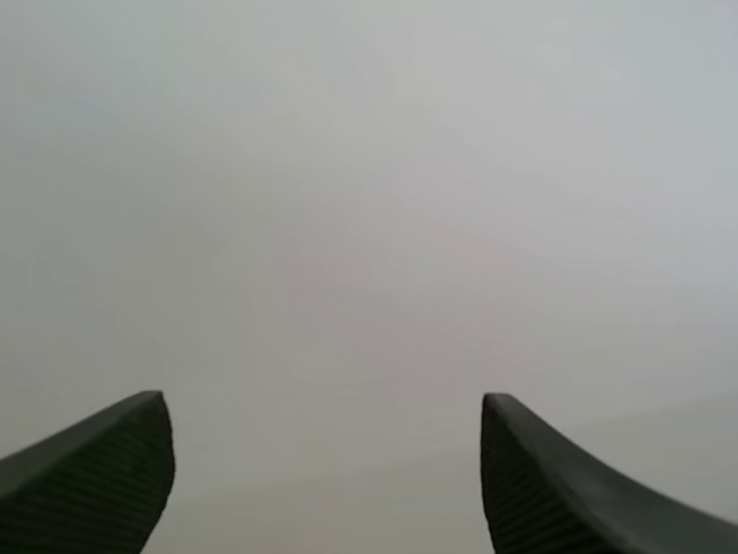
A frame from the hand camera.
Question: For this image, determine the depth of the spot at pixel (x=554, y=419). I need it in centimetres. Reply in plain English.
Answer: The spot at pixel (x=554, y=419) has a depth from the camera of 41.9 centimeters.

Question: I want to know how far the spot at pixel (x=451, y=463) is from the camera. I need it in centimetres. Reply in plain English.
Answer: The spot at pixel (x=451, y=463) is at a depth of 43.6 centimeters.

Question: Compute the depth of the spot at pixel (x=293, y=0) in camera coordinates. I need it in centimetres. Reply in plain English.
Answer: The spot at pixel (x=293, y=0) has a depth from the camera of 32.5 centimeters.

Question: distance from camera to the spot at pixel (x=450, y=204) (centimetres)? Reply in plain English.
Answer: The estimated depth of the spot at pixel (x=450, y=204) from the camera is 36.8 centimeters.

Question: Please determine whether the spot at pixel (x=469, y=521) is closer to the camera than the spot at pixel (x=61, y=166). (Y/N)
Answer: N

